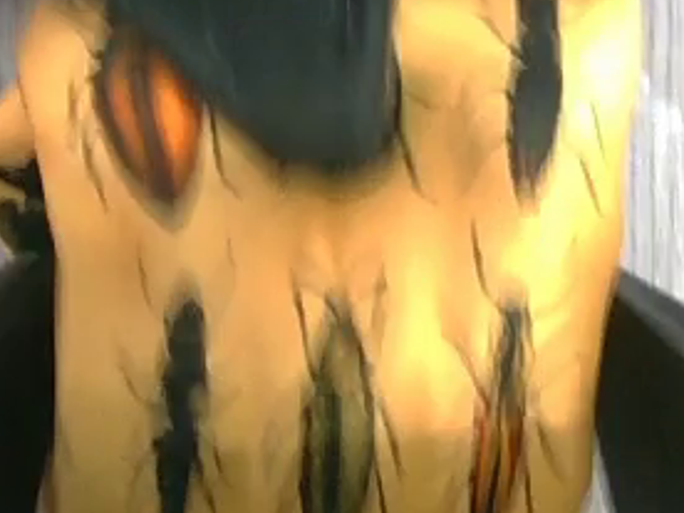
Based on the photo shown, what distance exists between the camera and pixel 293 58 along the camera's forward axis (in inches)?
3.76

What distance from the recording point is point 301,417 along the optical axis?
108 millimetres

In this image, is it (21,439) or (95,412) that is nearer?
(95,412)

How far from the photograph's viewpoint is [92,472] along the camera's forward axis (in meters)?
0.109

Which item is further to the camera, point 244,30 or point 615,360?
point 615,360

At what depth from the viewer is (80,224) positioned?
0.105 metres

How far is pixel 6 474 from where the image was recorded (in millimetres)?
124

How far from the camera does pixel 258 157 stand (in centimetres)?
10.3

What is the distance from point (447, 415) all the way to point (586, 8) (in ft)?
0.153

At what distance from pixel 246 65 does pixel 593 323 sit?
4.8 centimetres

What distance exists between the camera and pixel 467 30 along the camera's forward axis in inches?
4.07

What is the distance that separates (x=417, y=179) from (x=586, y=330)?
0.085 feet

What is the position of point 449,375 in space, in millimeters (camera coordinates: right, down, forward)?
(12, 13, 107)

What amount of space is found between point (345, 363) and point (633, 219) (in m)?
0.069

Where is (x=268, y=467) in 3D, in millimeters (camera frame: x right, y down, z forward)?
(-8, 23, 109)

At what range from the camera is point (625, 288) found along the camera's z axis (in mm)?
130

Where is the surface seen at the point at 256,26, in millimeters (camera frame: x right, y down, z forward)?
(-8, -22, 93)

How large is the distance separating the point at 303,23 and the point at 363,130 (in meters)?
0.014

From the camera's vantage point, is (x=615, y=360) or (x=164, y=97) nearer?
(x=164, y=97)

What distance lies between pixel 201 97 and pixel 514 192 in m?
0.035

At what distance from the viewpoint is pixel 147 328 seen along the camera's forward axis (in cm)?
10.6
